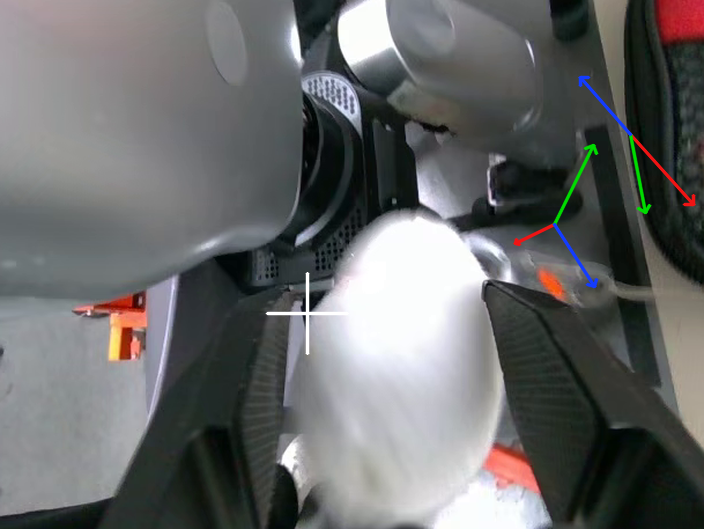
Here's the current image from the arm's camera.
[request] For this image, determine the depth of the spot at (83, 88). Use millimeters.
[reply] 104
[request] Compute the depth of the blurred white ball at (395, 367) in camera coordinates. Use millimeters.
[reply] 93
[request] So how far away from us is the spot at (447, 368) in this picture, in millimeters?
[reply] 94
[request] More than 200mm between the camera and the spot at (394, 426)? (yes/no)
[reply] No.
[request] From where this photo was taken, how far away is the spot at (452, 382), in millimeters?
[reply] 94
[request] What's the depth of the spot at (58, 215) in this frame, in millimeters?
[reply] 106
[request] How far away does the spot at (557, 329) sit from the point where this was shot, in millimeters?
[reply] 75
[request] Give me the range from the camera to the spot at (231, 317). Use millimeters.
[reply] 83
